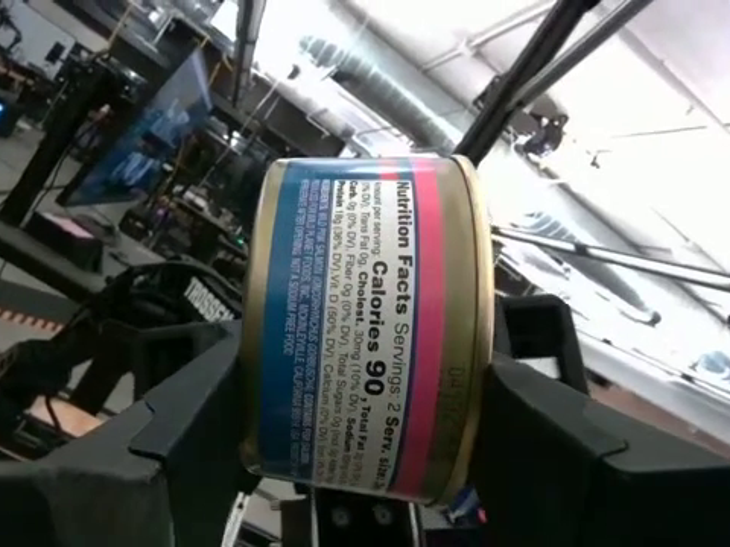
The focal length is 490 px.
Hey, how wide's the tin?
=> about 4.6 cm
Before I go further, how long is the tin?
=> about 7.1 cm
